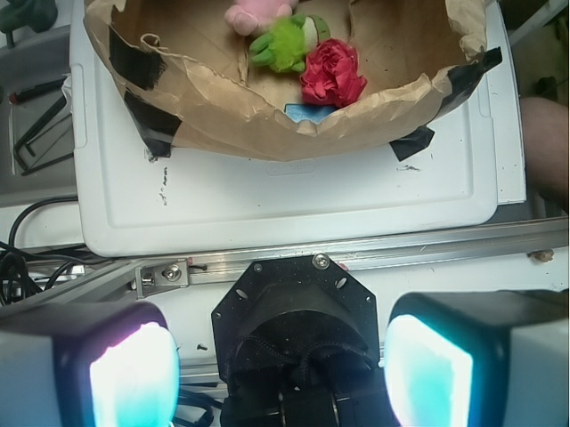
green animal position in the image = x=288, y=41
